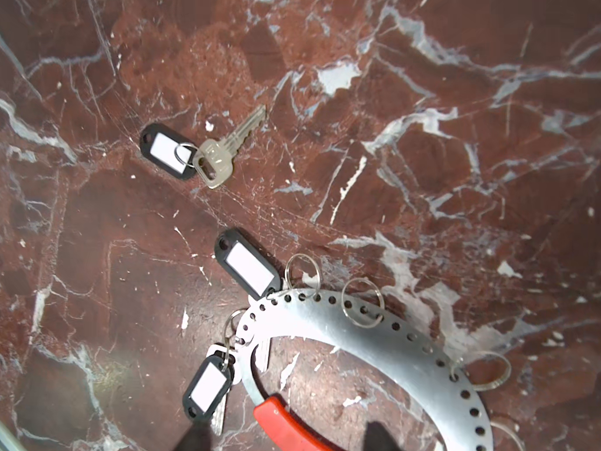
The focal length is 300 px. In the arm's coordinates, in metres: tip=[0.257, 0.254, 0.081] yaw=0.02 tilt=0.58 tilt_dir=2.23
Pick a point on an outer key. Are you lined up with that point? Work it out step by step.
Outer key: at (213, 156)
Spot straight below the gripper: (326, 362)
Gap right in the picture ≈ -0.066 m
Gap up in the picture ≈ 0.109 m
Picture right, in the arm's axes = (cos(yaw), sin(yaw)) = (cos(0.02), sin(0.02)) = (1.000, 0.020)
Picture up, in the arm's axes = (-sin(yaw), cos(yaw)) = (-0.020, 1.000)
Move = gap right * picture right + gap up * picture up = -0.066 * (1.000, 0.020) + 0.109 * (-0.020, 1.000) = (-0.068, 0.108) m
Target = tip + move = (0.257, 0.254) + (-0.068, 0.108) = (0.189, 0.362) m
Distance to move = sqrt((-0.068)^2 + 0.108^2) = 0.128 m
Lined up (within 0.02 m)? 0.128 >= 0.02, so no
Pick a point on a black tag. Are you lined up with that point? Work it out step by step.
Black tag: at (239, 258)
Spot straight below the gripper: (326, 362)
Gap right in the picture ≈ -0.049 m
Gap up in the picture ≈ 0.053 m
Picture right, in the arm's axes = (cos(yaw), sin(yaw)) = (cos(0.02), sin(0.02)) = (1.000, 0.020)
Picture up, in the arm's axes = (-sin(yaw), cos(yaw)) = (-0.020, 1.000)
Move = gap right * picture right + gap up * picture up = -0.049 * (1.000, 0.020) + 0.053 * (-0.020, 1.000) = (-0.050, 0.052) m
Target = tip + move = (0.257, 0.254) + (-0.050, 0.052) = (0.207, 0.306) m
Distance to move = sqrt((-0.050)^2 + 0.052^2) = 0.072 m
Lined up (within 0.02 m)? 0.072 >= 0.02, so no
